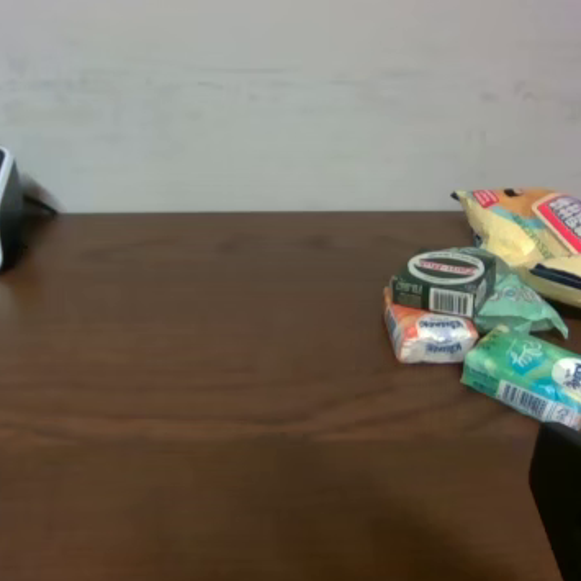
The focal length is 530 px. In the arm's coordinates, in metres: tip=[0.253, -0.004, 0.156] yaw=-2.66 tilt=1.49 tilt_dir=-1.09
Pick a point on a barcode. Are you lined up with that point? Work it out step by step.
Barcode: pixel (449, 301)
Where the gripper would land if lowered straight down: below the picture
Error right in the picture ≈ 0.149 m
Error up in the picture ≈ 0.266 m
Picture right, in the arm's axes = (cos(yaw), sin(yaw)) = (cos(-2.66), sin(-2.66)) = (-0.886, -0.463)
Picture up, in the arm's axes = (-sin(yaw), cos(yaw)) = (0.463, -0.886)
Move = error right * picture right + error up * picture up = 0.149 * (-0.886, -0.463) + 0.266 * (0.463, -0.886) = (-0.009, -0.305) m
Goal = tip + move = (0.253, -0.004) + (-0.009, -0.305) = (0.244, -0.309) m
Length of the move = sqrt((-0.009)^2 + (-0.305)^2) = 0.305 m
Lined up (within 0.02 m)? 0.305 >= 0.02, so no
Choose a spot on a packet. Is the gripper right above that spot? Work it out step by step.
Packet: pixel (547, 382)
Where the gripper would land if lowered straight down: below the picture
Error right in the picture ≈ 0.186 m
Error up in the picture ≈ 0.190 m
Picture right, in the arm's axes = (cos(yaw), sin(yaw)) = (cos(-2.66), sin(-2.66)) = (-0.886, -0.463)
Picture up, in the arm's axes = (-sin(yaw), cos(yaw)) = (0.463, -0.886)
Move = error right * picture right + error up * picture up = 0.186 * (-0.886, -0.463) + 0.190 * (0.463, -0.886) = (-0.077, -0.254) m
Goal = tip + move = (0.253, -0.004) + (-0.077, -0.254) = (0.176, -0.258) m
Length of the move = sqrt((-0.077)^2 + (-0.254)^2) = 0.265 m
Lined up (within 0.02 m)? 0.265 >= 0.02, so no
